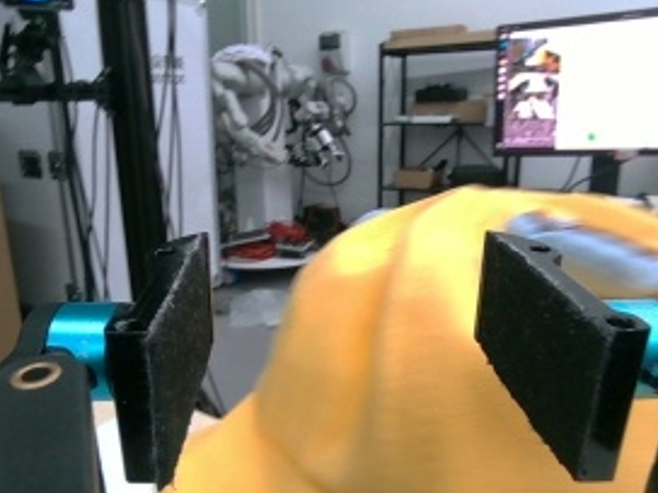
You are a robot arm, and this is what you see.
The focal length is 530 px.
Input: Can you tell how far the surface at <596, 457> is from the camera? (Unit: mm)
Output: Roughly 76 mm.
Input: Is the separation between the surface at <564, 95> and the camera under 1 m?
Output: No
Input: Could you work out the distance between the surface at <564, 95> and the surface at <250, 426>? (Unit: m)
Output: 1.565 m or so.
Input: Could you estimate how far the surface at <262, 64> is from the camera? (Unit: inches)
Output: Maybe 109.9 in.
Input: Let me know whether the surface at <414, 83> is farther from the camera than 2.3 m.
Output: Yes
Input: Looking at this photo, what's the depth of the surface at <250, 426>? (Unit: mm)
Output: 179 mm or so.
